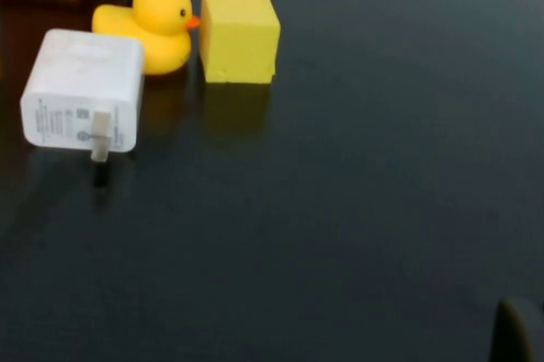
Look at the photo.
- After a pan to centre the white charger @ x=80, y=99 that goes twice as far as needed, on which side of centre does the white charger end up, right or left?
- Right.
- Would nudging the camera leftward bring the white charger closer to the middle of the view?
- Yes.
